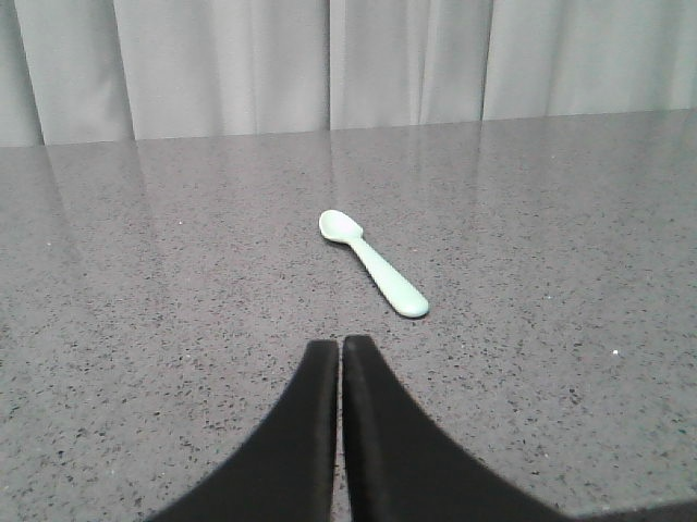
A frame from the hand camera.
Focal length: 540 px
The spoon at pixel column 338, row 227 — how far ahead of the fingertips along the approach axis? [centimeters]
30.5

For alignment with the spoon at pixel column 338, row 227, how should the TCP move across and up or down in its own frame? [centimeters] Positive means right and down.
0.7, 8.0

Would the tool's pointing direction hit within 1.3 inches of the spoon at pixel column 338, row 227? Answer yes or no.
no

